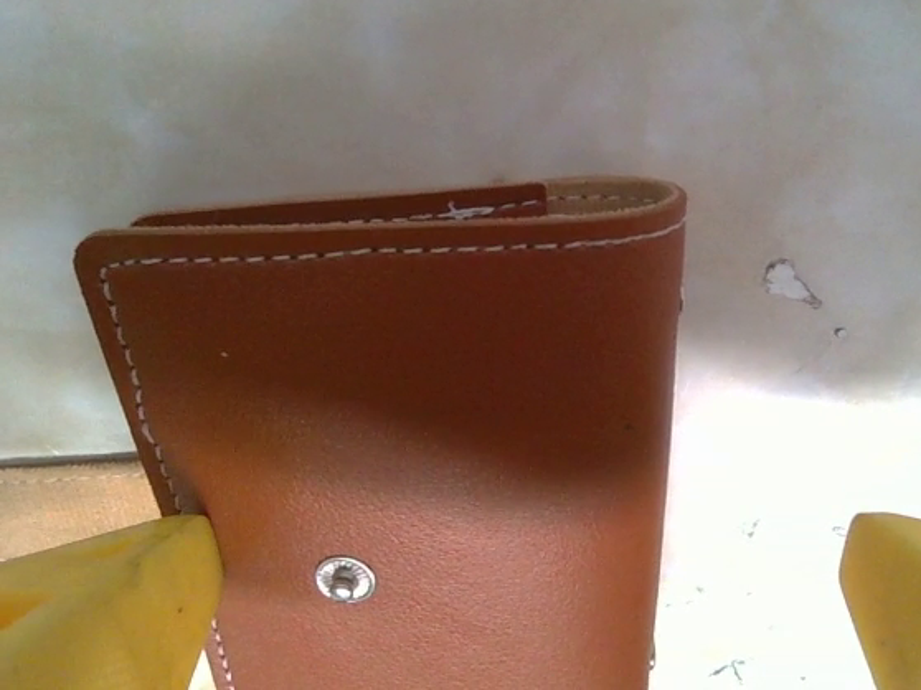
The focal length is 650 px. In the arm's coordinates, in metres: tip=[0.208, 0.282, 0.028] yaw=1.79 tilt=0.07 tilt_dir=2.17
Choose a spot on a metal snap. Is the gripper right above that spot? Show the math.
Metal snap: at (344, 576)
Spot straight below the gripper: (532, 546)
Offset right in the picture ~ -0.028 m
Offset up in the picture ~ -0.004 m
Picture right, in the arm's axes = (cos(yaw), sin(yaw)) = (cos(1.79), sin(1.79)) = (-0.217, 0.976)
Picture up, in the arm's axes = (-sin(yaw), cos(yaw)) = (-0.976, -0.217)
Move = offset right * picture right + offset up * picture up = -0.028 * (-0.217, 0.976) + (-0.004) * (-0.976, -0.217) = (0.010, -0.026) m
Target = tip + move = (0.208, 0.282) + (0.010, -0.026) = (0.218, 0.256) m
Distance to move = sqrt(0.010**2 + (-0.026)**2) = 0.028 m
Lined up (within 0.02 m)? 0.028 >= 0.02, so no
